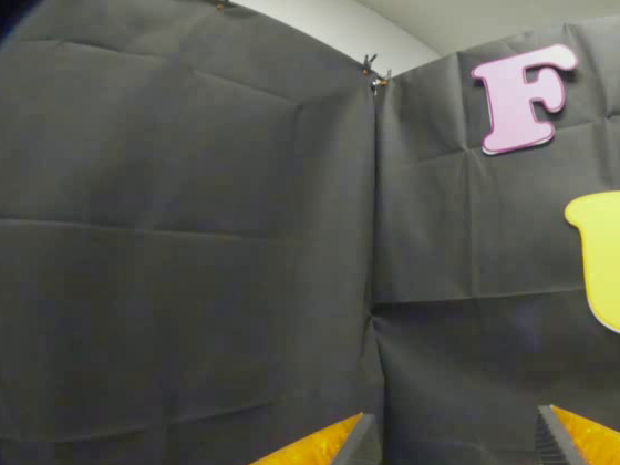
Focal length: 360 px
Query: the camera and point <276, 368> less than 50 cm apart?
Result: no
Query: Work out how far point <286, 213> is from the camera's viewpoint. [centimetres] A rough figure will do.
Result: 84
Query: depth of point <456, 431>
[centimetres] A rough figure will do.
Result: 63
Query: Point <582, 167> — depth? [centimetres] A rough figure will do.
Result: 56
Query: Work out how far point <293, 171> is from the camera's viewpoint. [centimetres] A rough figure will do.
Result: 89
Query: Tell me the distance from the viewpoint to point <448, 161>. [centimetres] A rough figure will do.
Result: 85
